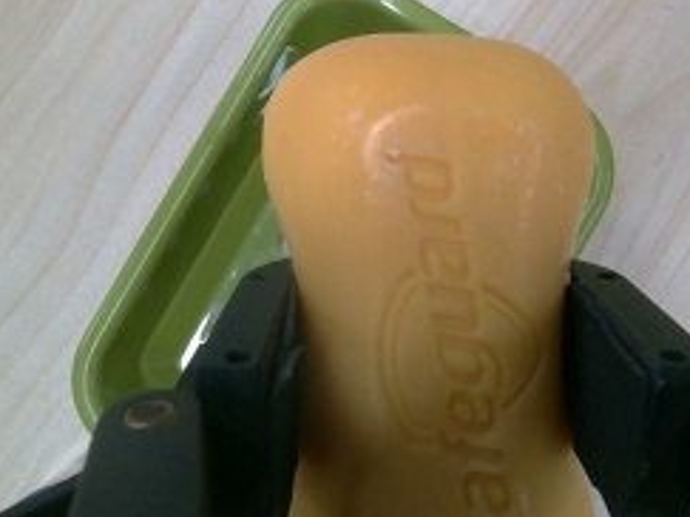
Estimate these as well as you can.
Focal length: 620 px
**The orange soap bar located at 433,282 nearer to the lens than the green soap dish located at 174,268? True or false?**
True

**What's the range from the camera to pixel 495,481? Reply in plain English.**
The camera is 8.0 cm from pixel 495,481.

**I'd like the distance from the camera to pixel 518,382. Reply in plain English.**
8.1 cm from the camera.

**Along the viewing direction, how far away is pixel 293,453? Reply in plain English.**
Roughly 8.4 cm from the viewpoint.

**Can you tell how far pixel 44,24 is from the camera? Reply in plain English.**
17.7 cm.

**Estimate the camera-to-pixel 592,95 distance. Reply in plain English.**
About 17.9 cm from the camera.

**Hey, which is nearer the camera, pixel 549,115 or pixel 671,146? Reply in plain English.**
Pixel 549,115 is closer to the camera.

